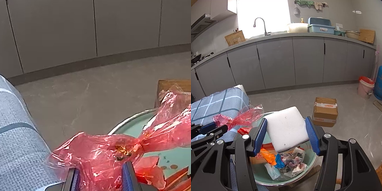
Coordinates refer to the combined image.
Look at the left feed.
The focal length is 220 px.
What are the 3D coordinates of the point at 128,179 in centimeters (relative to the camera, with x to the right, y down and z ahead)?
(1.5, 3.8, 9.3)

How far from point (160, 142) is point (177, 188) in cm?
17.8

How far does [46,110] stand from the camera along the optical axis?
1033 millimetres

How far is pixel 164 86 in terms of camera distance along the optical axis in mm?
834

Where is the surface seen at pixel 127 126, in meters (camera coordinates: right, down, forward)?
(0.038, 0.036, 0.251)

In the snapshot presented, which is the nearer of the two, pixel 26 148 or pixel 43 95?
pixel 26 148

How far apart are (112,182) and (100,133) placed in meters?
0.796

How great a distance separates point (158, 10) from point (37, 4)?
2.193 ft

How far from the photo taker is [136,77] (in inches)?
47.50

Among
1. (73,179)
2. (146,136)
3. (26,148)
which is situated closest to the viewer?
(73,179)

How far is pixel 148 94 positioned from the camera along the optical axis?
1.086m

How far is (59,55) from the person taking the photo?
3.790 feet

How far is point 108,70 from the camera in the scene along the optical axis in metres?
1.268

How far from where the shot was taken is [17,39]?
3.363 ft

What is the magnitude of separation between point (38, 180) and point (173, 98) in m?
0.143

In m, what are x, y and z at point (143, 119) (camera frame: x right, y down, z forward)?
(0.058, 0.028, 0.260)

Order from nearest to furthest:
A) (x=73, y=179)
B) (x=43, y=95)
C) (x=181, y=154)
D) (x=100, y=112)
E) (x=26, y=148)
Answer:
1. (x=73, y=179)
2. (x=26, y=148)
3. (x=181, y=154)
4. (x=100, y=112)
5. (x=43, y=95)

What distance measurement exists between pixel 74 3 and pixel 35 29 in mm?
229

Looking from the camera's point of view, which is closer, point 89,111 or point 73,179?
point 73,179

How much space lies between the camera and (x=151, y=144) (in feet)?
0.407

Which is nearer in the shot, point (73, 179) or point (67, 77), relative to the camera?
point (73, 179)

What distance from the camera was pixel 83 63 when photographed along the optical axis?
4.056ft

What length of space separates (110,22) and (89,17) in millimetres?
119
